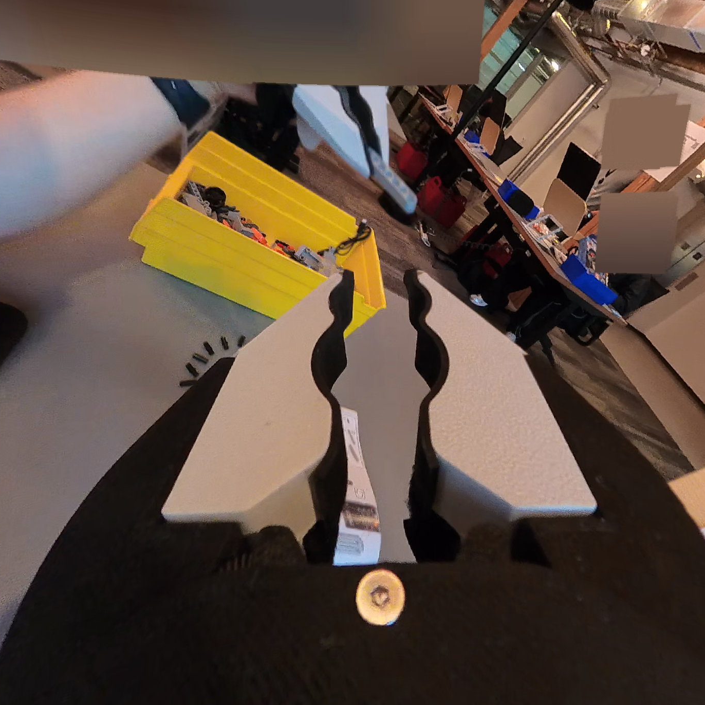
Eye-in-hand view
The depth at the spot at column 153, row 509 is 70 mm.
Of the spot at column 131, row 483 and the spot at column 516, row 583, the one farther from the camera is the spot at column 131, row 483.
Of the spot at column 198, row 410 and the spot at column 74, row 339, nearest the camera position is the spot at column 198, row 410.
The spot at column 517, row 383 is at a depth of 85 mm.
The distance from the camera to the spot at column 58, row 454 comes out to 331 mm.
